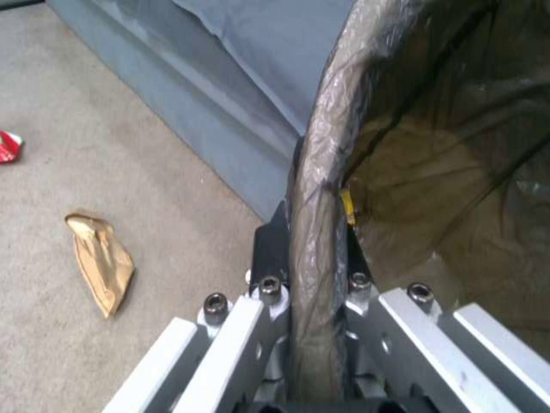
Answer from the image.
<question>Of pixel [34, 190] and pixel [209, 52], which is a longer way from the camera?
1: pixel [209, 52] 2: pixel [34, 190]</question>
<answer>2</answer>
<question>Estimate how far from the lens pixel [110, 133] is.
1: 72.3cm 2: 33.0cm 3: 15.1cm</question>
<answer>1</answer>
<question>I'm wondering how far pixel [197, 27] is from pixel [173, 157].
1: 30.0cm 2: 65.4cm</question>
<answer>1</answer>
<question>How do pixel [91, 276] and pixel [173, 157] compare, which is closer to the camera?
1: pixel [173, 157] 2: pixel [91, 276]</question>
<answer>2</answer>
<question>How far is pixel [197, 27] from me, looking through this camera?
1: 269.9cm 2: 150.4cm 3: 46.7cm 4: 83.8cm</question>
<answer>3</answer>
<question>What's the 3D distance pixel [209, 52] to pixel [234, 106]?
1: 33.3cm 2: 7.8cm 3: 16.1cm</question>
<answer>2</answer>
